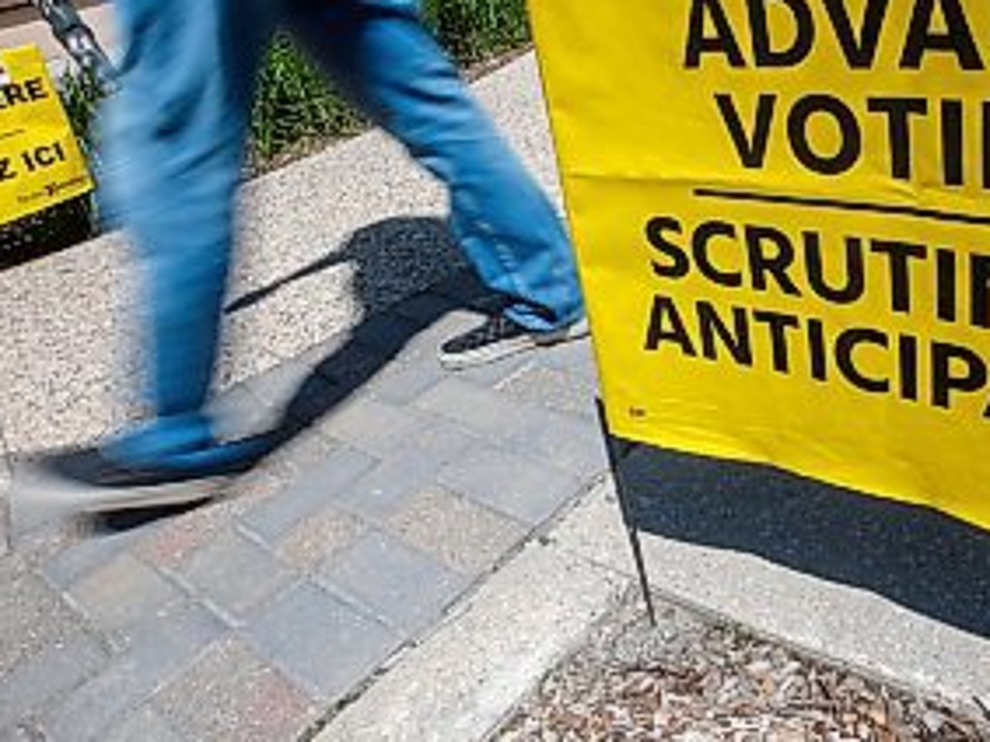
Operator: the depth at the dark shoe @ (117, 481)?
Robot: 54.3 in
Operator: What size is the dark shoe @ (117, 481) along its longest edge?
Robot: 11.1 in
